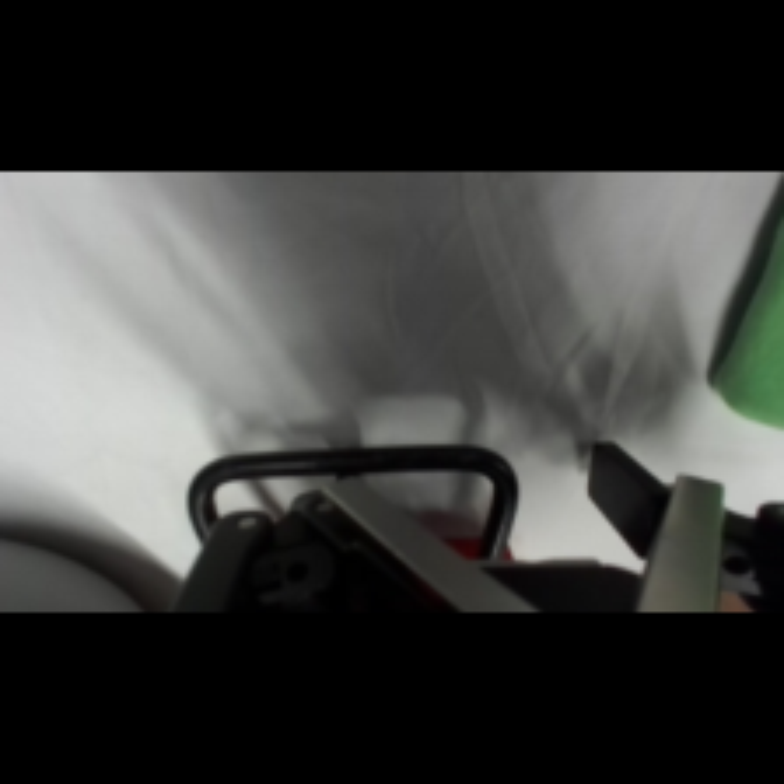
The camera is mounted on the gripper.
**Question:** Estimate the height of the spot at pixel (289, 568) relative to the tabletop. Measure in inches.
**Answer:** 2.4in

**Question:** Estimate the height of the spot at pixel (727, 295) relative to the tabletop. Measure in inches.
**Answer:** 0.0in

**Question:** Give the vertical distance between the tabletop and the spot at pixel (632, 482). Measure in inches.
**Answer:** 1.4in

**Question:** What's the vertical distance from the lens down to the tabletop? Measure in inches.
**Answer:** 5.1in

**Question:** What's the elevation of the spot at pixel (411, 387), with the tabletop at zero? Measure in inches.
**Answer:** 0.0in

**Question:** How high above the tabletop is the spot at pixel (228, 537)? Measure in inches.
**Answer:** 2.4in

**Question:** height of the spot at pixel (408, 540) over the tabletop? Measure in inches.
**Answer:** 2.6in

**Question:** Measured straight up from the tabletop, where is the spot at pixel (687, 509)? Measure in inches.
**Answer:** 2.2in

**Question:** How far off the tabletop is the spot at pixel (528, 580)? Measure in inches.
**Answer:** 2.9in

